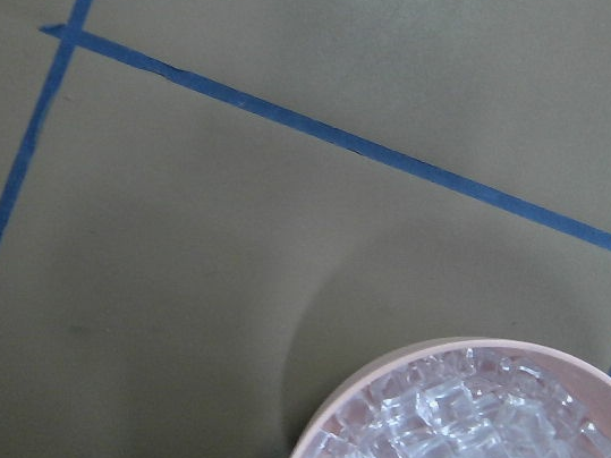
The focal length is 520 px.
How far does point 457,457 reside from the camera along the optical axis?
0.281 metres

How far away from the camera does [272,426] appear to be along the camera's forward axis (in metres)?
0.336

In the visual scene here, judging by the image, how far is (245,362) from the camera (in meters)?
0.335

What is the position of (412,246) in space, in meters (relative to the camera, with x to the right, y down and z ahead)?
(0.068, 0.011, 0.335)

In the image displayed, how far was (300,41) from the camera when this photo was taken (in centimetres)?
33.0

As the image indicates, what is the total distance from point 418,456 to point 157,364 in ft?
0.552

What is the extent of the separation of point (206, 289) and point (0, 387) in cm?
14.6

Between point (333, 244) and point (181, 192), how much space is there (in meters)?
0.102

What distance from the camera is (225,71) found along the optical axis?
0.329 metres

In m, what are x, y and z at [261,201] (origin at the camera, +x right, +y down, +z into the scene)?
(-0.028, -0.018, 0.332)

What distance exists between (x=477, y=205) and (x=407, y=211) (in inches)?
1.78

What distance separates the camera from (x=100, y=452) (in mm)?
334

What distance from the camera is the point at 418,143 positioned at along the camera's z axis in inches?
13.15

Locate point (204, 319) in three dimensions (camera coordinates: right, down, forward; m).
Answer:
(-0.064, 0.058, 0.333)

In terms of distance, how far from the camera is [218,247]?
1.090ft

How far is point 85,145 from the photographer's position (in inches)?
12.90

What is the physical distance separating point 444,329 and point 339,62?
0.182m

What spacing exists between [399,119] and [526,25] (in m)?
0.100
